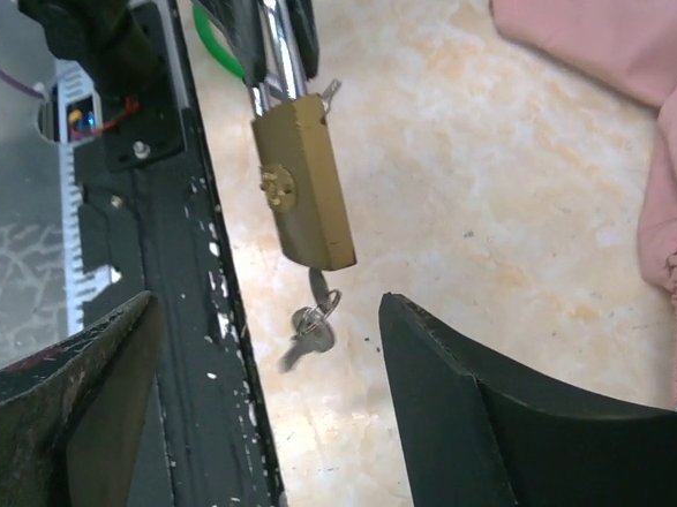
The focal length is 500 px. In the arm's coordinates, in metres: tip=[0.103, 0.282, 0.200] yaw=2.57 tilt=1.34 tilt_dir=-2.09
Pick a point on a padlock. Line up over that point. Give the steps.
Padlock: pixel (301, 186)
Spot straight below the gripper: (342, 400)
Gap right in the image ≈ 0.011 m (measured in the arm's xy plane; from this camera angle, the point appears left of the landing spot)
Gap up in the image ≈ 0.029 m
Image right, in the arm's axes = (cos(yaw), sin(yaw)) = (cos(2.57), sin(2.57)) = (-0.841, 0.541)
Image up, in the arm's axes = (-sin(yaw), cos(yaw)) = (-0.541, -0.841)
Move = gap right × image right + gap up × image up = 0.011 × (-0.841, 0.541) + 0.029 × (-0.541, -0.841) = (-0.025, -0.018) m
New position = tip + move = (0.103, 0.282) + (-0.025, -0.018) = (0.078, 0.264) m
Length of the move = √((-0.025)² + (-0.018)²) = 0.031 m
Lined up already (within 0.02 m)? 0.031 ≥ 0.02, so no
